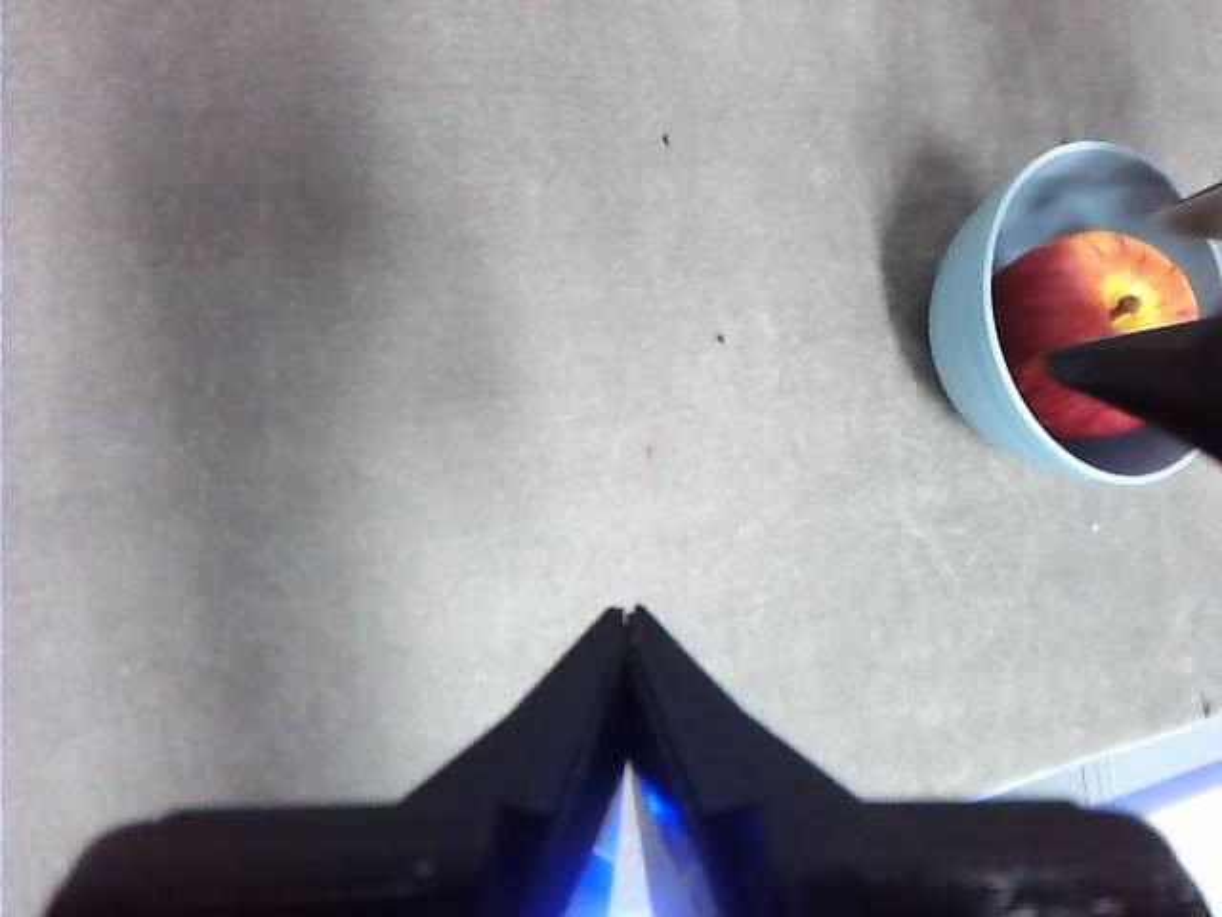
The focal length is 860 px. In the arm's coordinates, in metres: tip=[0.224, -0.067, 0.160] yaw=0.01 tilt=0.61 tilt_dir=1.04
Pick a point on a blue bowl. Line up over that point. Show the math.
Blue bowl: pixel (1083, 186)
Going straight down, the gripper lands at: (462, 632)
Error right in the image: about 0.219 m
Error up in the image: about 0.159 m
Image right, in the arm's axes = (cos(yaw), sin(yaw)) = (cos(0.01), sin(0.01)) = (1.000, 0.010)
Image up, in the arm's axes = (-sin(yaw), cos(yaw)) = (-0.010, 1.000)
Move = error right * image right + error up * image up = 0.219 * (1.000, 0.010) + 0.159 * (-0.010, 1.000) = (0.217, 0.161) m
New position = tip + move = (0.224, -0.067) + (0.217, 0.161) = (0.441, 0.094) m
Distance to move = sqrt(0.217^2 + 0.161^2) = 0.270 m
Lined up before the move (within 0.02 m)? 0.270 >= 0.02, so no
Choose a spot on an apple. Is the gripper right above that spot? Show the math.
Apple: pixel (1093, 285)
Going straight down, the gripper lands at: (462, 632)
Error right in the image: about 0.192 m
Error up in the image: about 0.109 m
Image right, in the arm's axes = (cos(yaw), sin(yaw)) = (cos(0.01), sin(0.01)) = (1.000, 0.010)
Image up, in the arm's axes = (-sin(yaw), cos(yaw)) = (-0.010, 1.000)
Move = error right * image right + error up * image up = 0.192 * (1.000, 0.010) + 0.109 * (-0.010, 1.000) = (0.191, 0.111) m
New position = tip + move = (0.224, -0.067) + (0.191, 0.111) = (0.415, 0.044) m
Distance to move = sqrt(0.191^2 + 0.111^2) = 0.221 m
Lined up (within 0.02 m)? 0.221 >= 0.02, so no
